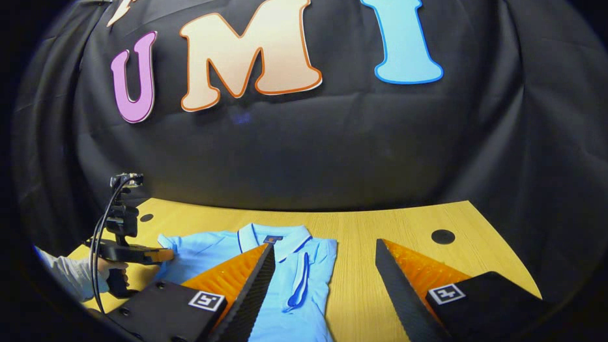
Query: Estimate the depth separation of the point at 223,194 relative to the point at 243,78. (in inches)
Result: 6.1
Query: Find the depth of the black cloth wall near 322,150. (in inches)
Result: 18.4
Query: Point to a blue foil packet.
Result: can't see any blue foil packet
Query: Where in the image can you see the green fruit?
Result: not in frame
